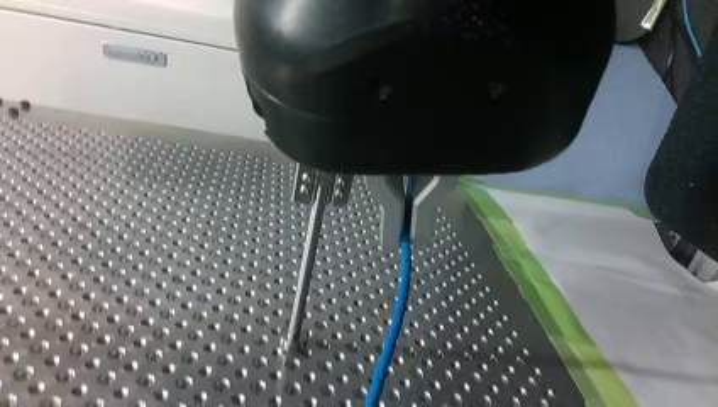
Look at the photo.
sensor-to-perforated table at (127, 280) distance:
35.5 centimeters
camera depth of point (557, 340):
40.1 centimeters
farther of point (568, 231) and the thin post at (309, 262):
point (568, 231)
